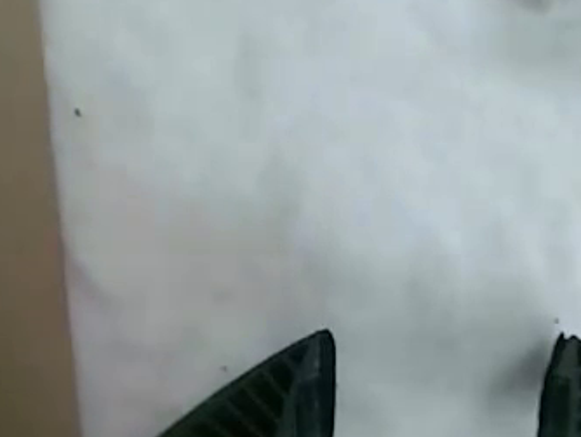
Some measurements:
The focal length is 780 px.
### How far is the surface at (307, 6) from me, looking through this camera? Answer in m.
The camera is 0.117 m from the surface at (307, 6).

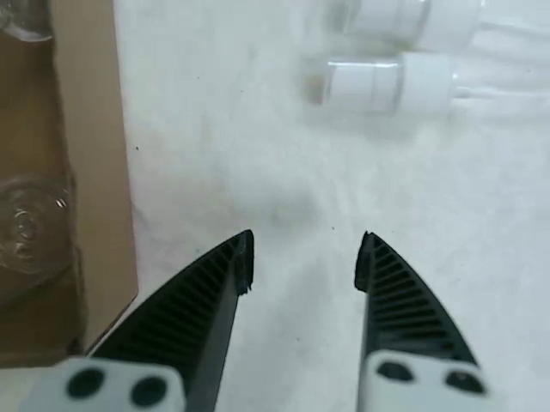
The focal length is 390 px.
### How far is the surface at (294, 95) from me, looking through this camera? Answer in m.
The camera is 0.142 m from the surface at (294, 95).

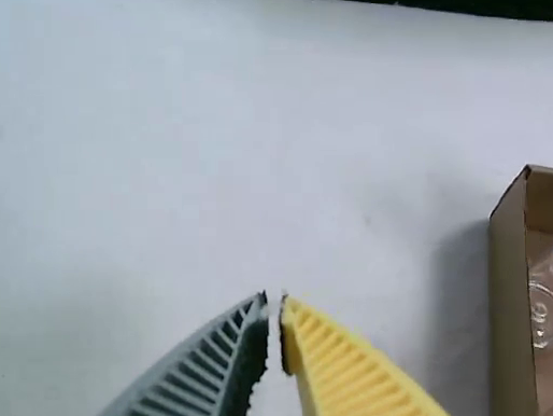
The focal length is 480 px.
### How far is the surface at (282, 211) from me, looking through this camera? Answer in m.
The camera is 0.286 m from the surface at (282, 211).

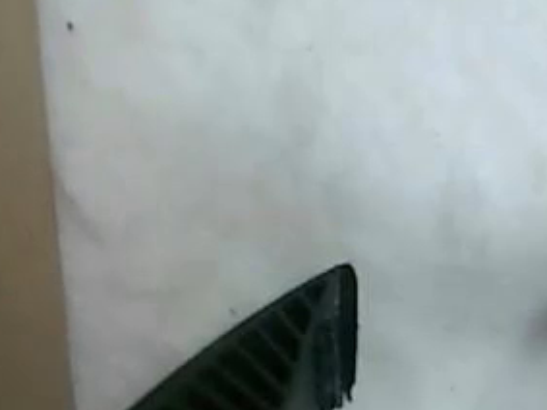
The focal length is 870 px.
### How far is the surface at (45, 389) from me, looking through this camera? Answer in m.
The camera is 0.118 m from the surface at (45, 389).

